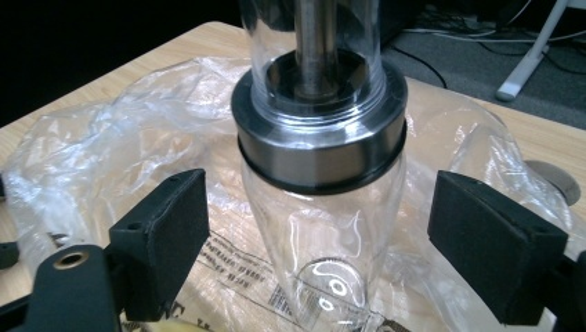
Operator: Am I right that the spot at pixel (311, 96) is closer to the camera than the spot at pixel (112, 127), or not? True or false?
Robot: True.
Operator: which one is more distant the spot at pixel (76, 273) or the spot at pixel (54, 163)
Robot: The spot at pixel (54, 163).
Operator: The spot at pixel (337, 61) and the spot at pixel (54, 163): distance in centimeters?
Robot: 22.4 centimeters.
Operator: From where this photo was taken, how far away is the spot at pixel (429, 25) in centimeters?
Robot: 168.8 centimeters.
